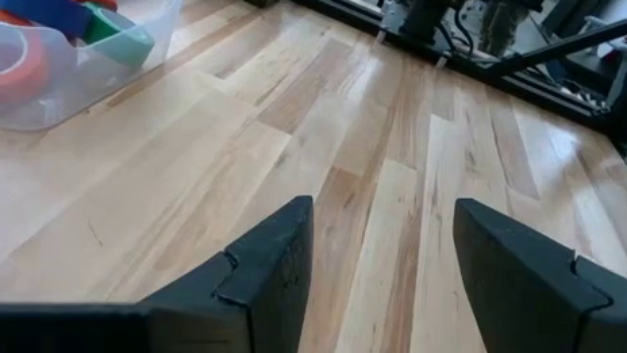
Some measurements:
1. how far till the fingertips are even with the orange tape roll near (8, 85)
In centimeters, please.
17.8 cm
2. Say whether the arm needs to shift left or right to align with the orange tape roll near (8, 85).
left
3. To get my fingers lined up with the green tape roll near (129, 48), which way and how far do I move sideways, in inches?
7.4 in to the left
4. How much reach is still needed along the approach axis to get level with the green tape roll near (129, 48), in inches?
10.4 in
